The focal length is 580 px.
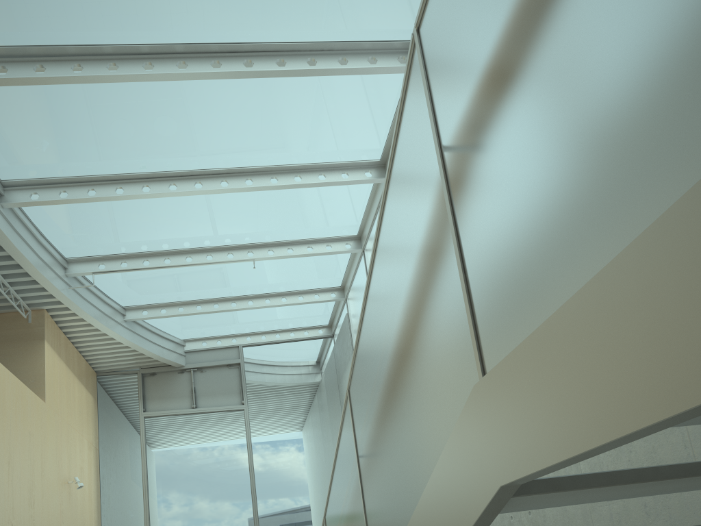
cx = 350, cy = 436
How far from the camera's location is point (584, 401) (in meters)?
0.92

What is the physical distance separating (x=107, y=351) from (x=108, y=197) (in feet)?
13.6

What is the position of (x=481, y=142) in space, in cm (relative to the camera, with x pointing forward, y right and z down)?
(124, 28, -63)

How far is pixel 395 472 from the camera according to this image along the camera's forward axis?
85.4 inches

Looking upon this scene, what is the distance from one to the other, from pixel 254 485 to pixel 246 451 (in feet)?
2.27

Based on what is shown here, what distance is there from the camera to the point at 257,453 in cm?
1141

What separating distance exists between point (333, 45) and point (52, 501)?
21.5 feet

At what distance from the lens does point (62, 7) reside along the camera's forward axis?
4.67 m

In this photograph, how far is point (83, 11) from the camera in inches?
187

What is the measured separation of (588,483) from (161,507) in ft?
34.0

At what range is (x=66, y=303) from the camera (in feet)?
27.1

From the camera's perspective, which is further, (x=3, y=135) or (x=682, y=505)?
(x=3, y=135)

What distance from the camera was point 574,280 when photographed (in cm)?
95

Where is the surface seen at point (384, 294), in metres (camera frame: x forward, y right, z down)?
(2.11, 0.12, -0.52)

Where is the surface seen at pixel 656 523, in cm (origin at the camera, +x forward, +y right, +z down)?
(305, 160, 45)

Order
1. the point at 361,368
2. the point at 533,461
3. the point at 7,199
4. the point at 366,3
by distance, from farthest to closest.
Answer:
the point at 7,199
the point at 366,3
the point at 361,368
the point at 533,461

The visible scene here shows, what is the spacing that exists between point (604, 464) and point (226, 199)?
604cm

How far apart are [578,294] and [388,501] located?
149 cm

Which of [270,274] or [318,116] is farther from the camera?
[270,274]

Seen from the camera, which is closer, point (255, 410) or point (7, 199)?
point (7, 199)

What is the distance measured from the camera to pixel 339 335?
37.6 feet

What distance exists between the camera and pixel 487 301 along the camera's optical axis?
4.19 feet

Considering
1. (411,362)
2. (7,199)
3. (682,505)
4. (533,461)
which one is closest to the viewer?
(533,461)
